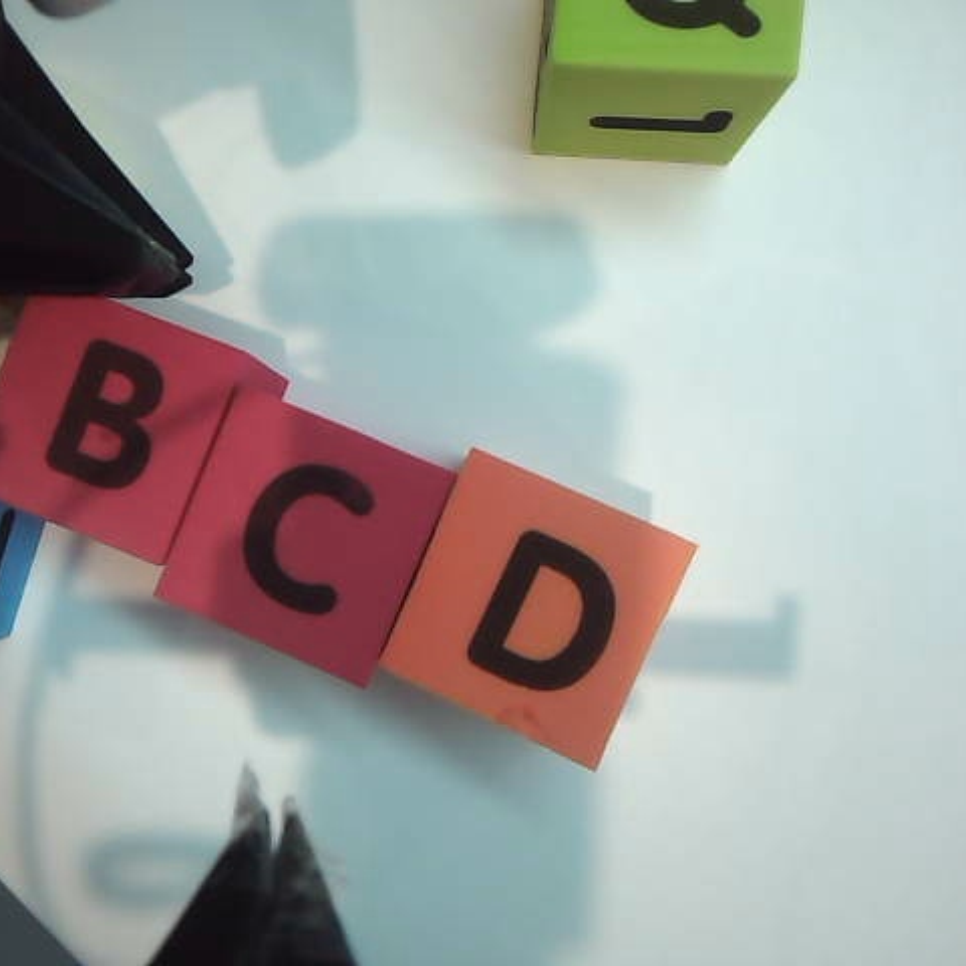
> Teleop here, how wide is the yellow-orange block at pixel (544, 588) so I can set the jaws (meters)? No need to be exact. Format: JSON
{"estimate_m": 0.05}
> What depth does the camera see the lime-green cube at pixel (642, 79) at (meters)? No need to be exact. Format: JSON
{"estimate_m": 0.19}
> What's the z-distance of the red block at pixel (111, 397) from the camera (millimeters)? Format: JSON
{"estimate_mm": 200}
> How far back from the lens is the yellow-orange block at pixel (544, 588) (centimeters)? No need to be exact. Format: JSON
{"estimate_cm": 19}
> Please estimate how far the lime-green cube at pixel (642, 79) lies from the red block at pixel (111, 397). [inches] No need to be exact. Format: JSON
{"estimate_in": 5}
